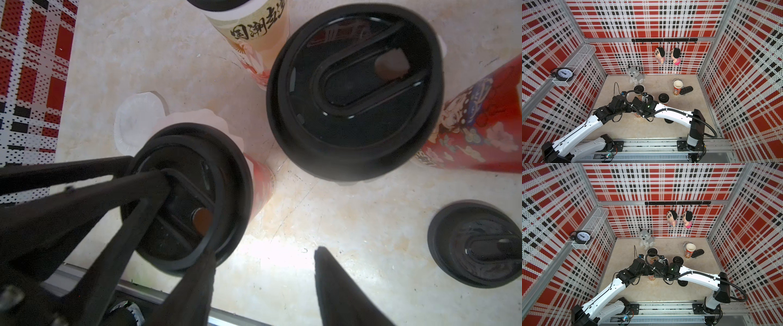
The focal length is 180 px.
**Question:** Lateral offset direction of the loose lid at (477, 242) relative to the TCP: left or right? Answer in a sentence.
**Answer:** For the loose lid at (477, 242), it's right.

**Question:** if the hand moves 5cm straight ahead, does it still fall short of the loose lid at (477, 242)
**Answer:** yes

